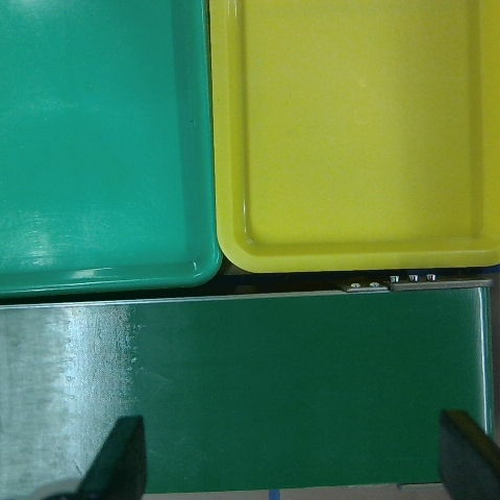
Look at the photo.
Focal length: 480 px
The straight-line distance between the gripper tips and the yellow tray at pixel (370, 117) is 340 mm.
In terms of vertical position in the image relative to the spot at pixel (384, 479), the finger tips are further up.
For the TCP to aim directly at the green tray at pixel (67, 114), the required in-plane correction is 180 mm to the left and 149 mm up.
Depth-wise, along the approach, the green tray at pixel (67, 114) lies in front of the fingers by 293 mm.
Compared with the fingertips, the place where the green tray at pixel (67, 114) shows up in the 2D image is higher.
